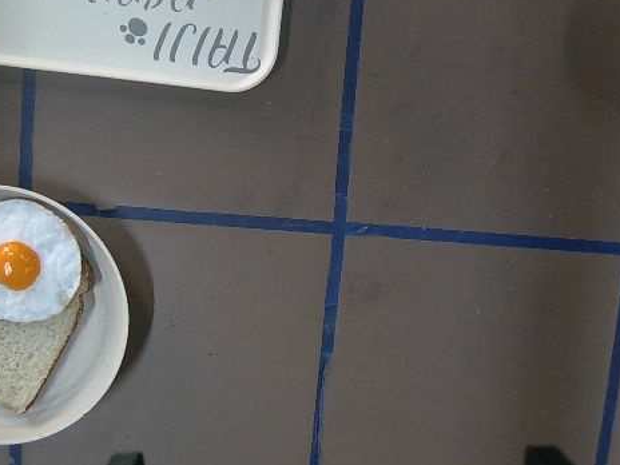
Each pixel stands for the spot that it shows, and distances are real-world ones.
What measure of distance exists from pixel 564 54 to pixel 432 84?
0.105 metres

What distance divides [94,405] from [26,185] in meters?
0.178

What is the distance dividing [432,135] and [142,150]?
22.5 centimetres

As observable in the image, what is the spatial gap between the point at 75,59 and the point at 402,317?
0.323 meters

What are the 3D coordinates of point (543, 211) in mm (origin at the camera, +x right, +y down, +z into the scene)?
(185, -16, 501)

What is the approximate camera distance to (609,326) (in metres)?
0.515

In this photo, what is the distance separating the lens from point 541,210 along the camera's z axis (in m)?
0.501

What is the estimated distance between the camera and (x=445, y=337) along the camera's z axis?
1.664 feet

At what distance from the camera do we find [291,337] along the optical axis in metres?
0.499

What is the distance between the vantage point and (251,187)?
484 millimetres

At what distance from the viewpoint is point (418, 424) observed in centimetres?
51.4

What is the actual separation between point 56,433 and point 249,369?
0.166 m

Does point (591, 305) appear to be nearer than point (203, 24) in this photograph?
No

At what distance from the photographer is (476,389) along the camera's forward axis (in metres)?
0.514

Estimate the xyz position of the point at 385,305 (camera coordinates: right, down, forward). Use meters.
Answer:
(0.060, 0.058, 0.501)

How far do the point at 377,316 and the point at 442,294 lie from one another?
0.055 meters

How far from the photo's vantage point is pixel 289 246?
0.491 metres

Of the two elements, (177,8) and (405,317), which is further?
(405,317)

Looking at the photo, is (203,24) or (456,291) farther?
(456,291)

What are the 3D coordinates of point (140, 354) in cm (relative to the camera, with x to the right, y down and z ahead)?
(-13.6, 9.8, 49.3)

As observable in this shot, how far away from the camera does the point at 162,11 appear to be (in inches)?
18.24
